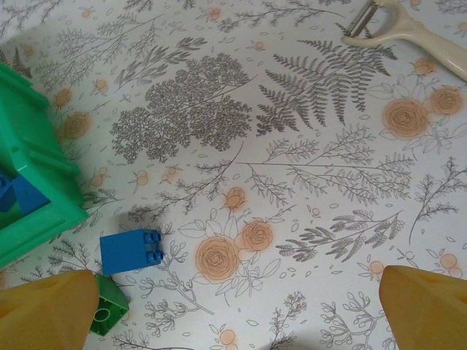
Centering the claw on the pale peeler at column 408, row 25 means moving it 0.16 m to the right and 0.09 m up.
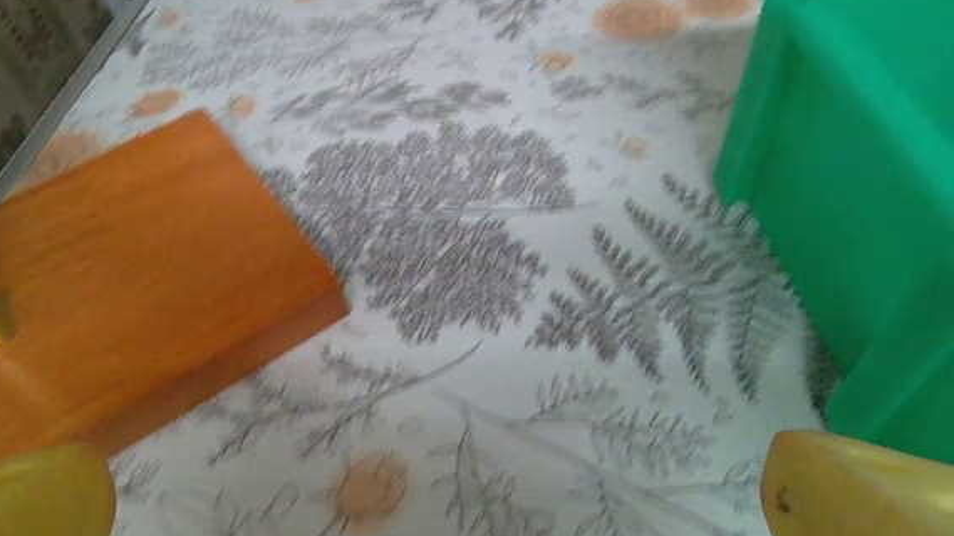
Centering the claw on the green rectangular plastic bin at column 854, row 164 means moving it 0.11 m to the right and 0.02 m up.
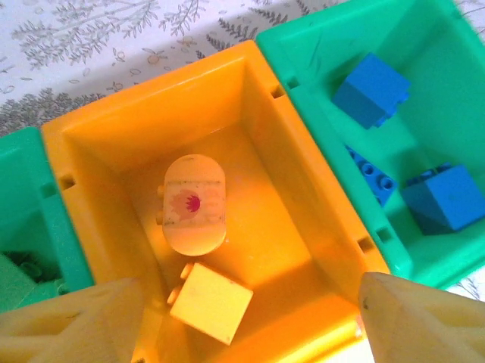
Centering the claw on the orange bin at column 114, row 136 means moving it 0.08 m to the left and 0.02 m up.
